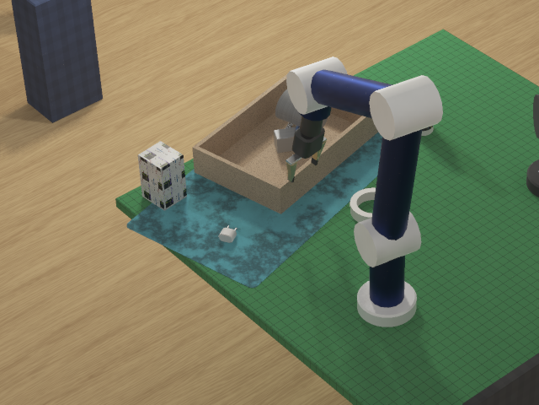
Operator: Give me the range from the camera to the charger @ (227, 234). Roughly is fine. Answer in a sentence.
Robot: The camera is 3.8 metres from the charger @ (227, 234).
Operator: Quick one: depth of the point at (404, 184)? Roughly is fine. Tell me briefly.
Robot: Estimated at 3.3 metres.
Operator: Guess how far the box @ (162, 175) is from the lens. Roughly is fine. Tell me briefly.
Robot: 3.8 metres.
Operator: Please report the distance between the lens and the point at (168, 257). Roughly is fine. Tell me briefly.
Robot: 4.7 metres.
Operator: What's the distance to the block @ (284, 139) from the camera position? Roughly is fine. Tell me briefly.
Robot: About 4.0 metres from the camera.
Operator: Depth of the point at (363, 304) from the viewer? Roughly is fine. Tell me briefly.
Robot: About 3.6 metres from the camera.
